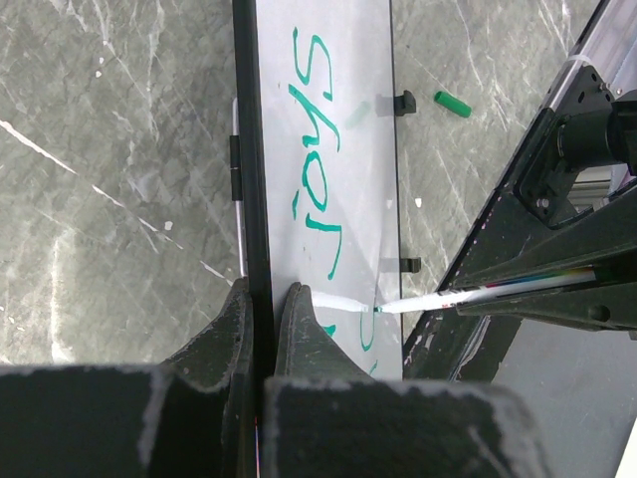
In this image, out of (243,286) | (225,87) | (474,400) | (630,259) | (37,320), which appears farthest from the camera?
(225,87)

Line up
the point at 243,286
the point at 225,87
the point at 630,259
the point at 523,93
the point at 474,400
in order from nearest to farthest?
the point at 474,400 < the point at 243,286 < the point at 630,259 < the point at 225,87 < the point at 523,93

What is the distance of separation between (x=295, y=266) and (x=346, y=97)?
0.11m

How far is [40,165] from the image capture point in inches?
11.42

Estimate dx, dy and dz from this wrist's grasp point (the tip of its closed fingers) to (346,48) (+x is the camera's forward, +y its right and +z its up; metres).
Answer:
(0.072, 0.028, 0.116)

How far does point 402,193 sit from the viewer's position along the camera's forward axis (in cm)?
43.1

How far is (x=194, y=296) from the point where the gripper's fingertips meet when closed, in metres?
0.21

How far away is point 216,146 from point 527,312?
25.1cm

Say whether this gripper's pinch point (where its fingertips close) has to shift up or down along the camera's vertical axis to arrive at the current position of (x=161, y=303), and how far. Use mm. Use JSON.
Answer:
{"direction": "down", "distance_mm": 32}

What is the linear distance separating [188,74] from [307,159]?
8.90 inches

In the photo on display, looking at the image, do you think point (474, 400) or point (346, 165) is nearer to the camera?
point (474, 400)

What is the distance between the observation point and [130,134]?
31.6 centimetres

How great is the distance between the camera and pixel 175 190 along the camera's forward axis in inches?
13.07

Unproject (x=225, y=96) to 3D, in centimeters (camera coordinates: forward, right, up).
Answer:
(34.7, -7.6, 11.7)

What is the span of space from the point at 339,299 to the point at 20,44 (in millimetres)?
282

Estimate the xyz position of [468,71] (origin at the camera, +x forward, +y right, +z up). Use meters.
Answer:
(0.464, 0.158, 0.178)

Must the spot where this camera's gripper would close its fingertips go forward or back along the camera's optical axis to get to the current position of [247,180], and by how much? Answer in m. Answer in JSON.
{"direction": "back", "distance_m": 0.030}

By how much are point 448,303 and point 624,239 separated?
0.313 ft

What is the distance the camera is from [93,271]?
12.10 inches

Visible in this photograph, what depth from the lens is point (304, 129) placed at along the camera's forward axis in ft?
0.51

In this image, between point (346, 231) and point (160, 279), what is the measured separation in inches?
7.25

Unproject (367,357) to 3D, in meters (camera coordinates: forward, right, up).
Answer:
(0.254, 0.029, -0.069)

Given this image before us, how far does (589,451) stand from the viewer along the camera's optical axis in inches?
22.67

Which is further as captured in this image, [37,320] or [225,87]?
[225,87]

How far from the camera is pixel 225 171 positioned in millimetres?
349

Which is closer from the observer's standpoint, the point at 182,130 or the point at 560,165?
the point at 182,130

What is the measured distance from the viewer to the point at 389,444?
0.03 metres
